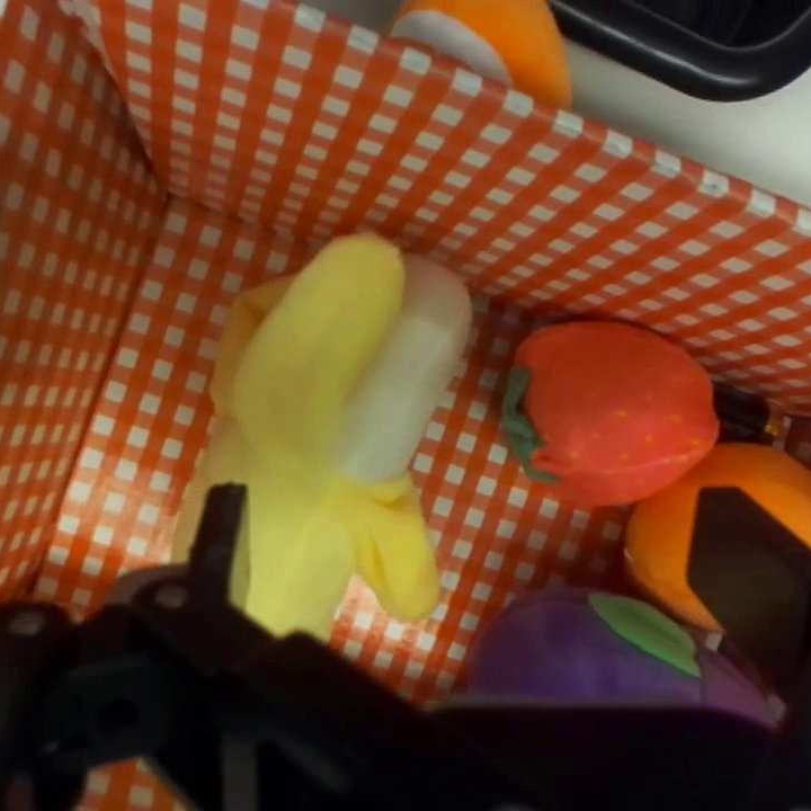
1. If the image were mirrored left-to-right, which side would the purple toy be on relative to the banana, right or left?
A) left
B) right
A)
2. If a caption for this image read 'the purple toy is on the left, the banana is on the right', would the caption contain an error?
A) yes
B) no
A)
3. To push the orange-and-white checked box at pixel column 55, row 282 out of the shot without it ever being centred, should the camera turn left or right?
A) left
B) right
B)
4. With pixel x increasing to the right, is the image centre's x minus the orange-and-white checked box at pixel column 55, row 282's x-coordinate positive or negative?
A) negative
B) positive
B)
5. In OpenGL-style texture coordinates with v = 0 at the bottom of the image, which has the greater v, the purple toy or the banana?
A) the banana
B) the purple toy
A)
